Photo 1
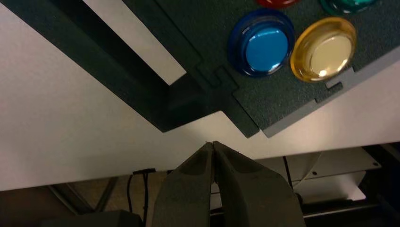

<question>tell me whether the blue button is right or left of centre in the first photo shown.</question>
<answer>right</answer>
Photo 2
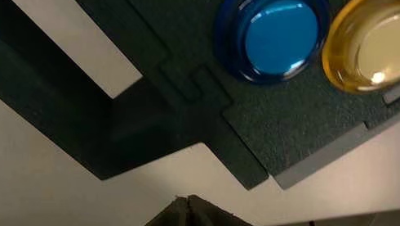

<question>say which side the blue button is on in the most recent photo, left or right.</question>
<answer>right</answer>
